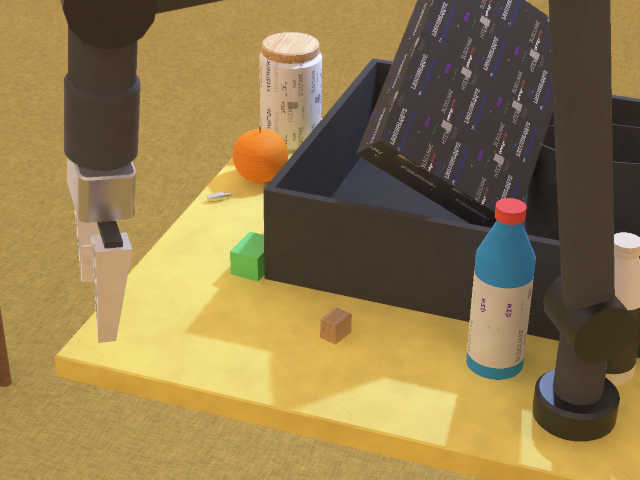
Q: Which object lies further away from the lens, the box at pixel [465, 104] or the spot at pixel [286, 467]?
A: The spot at pixel [286, 467]
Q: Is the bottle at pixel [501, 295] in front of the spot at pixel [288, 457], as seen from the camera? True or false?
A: True
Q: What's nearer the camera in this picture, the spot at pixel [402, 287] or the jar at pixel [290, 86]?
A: The spot at pixel [402, 287]
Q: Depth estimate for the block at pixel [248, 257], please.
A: Approximately 1.43 m
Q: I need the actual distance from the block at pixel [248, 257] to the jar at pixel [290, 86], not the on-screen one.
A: Approximately 0.33 m
